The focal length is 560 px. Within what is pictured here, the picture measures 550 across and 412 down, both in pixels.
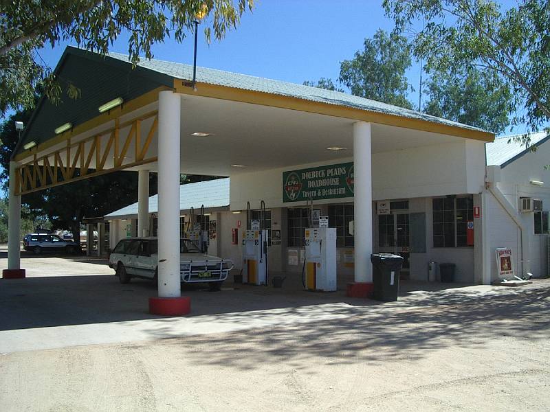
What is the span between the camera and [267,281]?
707 inches

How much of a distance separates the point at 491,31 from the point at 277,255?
1248cm

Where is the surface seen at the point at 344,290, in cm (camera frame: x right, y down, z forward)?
(201, 245, 1617)

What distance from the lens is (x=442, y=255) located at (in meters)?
18.3

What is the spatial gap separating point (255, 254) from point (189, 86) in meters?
7.75

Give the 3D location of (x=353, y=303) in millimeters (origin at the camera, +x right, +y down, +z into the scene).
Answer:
(1895, 2342, 13484)

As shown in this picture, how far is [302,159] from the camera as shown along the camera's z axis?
846 inches

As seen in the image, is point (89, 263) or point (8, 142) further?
point (8, 142)

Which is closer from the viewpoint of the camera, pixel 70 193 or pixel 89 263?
pixel 89 263

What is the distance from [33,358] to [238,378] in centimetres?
314

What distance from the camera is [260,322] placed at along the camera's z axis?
10844mm

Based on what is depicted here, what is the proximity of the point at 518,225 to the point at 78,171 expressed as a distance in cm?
2767

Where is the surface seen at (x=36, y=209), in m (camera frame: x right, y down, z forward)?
(-19.45, 0.25, 45.72)

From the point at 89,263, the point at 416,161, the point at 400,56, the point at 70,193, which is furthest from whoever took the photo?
the point at 400,56

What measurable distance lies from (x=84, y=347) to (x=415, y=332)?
18.0ft

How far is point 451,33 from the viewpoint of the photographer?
17.6 meters

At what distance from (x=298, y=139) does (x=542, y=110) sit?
732 cm

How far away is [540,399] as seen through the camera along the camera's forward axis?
5.80 meters

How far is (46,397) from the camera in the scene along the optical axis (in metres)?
6.00

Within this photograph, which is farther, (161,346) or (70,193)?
(70,193)

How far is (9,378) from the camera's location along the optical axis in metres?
6.75

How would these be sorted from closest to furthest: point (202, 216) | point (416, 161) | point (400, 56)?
point (416, 161)
point (202, 216)
point (400, 56)

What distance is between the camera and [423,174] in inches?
723
